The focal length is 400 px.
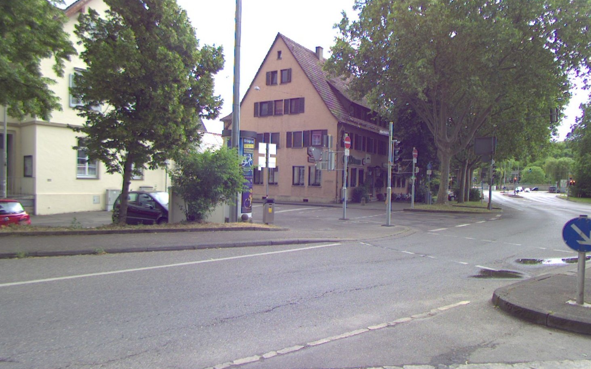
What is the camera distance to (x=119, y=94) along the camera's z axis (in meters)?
11.1

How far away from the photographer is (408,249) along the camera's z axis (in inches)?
380

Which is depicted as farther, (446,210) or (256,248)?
(446,210)

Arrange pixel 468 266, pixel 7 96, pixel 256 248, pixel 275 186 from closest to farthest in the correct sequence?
pixel 468 266 < pixel 256 248 < pixel 7 96 < pixel 275 186

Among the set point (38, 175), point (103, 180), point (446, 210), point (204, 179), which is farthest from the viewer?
point (446, 210)

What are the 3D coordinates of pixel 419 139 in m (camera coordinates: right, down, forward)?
(11.03, -3.87, 35.40)

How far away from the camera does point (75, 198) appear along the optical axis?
21.7 meters

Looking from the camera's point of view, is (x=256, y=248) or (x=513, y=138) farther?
(x=513, y=138)

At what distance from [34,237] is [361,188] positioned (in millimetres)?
28591

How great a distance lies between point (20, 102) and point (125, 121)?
6.00 meters

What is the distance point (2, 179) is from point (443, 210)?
2427 centimetres

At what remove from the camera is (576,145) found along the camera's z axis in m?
73.4

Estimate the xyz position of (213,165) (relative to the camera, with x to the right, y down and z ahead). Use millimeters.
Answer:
(-2463, -537, 11855)

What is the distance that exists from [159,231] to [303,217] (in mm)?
9622

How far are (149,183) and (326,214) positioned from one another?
11543 mm

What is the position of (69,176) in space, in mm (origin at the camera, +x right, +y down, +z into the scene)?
(-12304, -424, 21531)

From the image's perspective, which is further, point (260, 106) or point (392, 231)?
point (260, 106)

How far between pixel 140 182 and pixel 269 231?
16379 mm

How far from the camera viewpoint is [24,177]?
21.1 m

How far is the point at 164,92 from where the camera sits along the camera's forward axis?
31.5ft

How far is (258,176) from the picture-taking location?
1452 inches

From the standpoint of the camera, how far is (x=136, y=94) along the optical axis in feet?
37.9

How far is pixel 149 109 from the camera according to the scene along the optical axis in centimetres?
997
